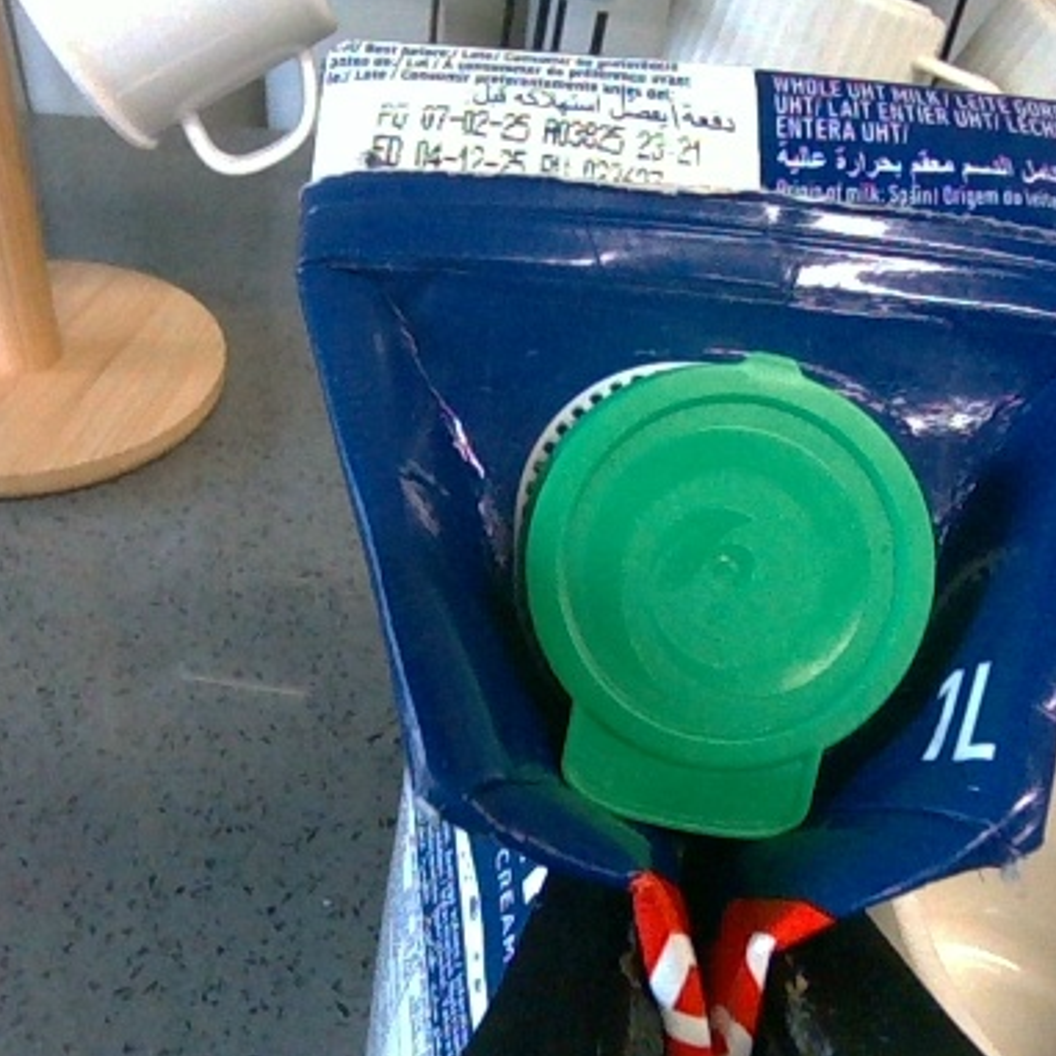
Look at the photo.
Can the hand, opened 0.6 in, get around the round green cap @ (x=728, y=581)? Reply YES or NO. NO
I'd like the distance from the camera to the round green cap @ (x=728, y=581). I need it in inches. The depth is 3.1 in.
